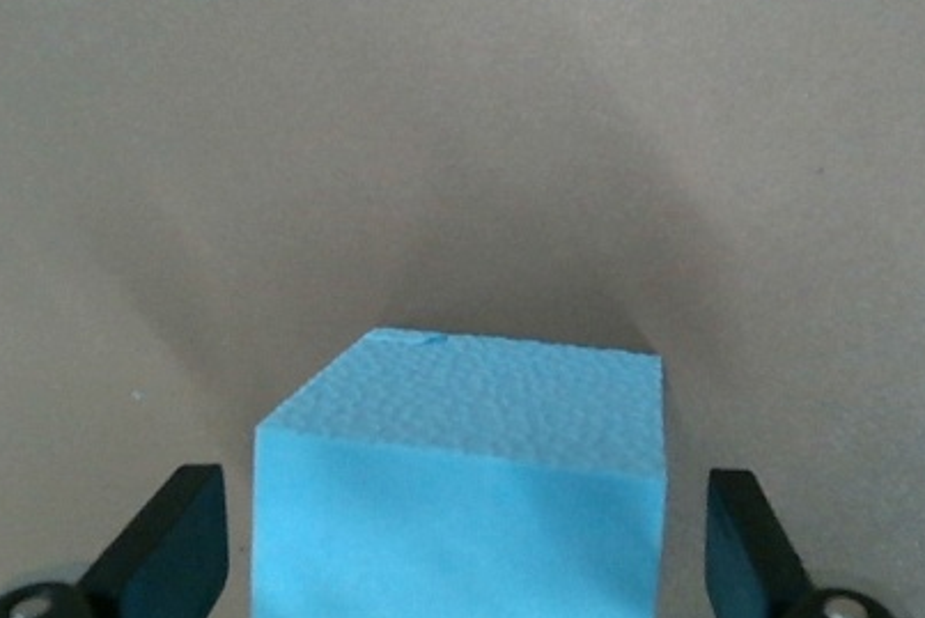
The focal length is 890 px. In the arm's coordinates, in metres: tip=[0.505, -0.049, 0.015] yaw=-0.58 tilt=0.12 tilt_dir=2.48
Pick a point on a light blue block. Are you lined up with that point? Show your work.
Light blue block: at (460, 490)
Going straight down, the gripper lands at: (465, 532)
Error right in the image ≈ 0.007 m
Error up in the image ≈ 0.025 m
Image right, in the arm's axes = (cos(yaw), sin(yaw)) = (cos(-0.58), sin(-0.58)) = (0.836, -0.548)
Image up, in the arm's axes = (-sin(yaw), cos(yaw)) = (0.548, 0.836)
Move = error right · image right + error up · image up = 0.007 · (0.836, -0.548) + 0.025 · (0.548, 0.836) = (0.020, 0.017) m
Target = tip + move = (0.505, -0.049) + (0.020, 0.017) = (0.525, -0.032) m
Distance to move = √(0.020² + 0.017²) = 0.026 m
Lined up (within 0.02 m)? 0.026 ≥ 0.02, so no
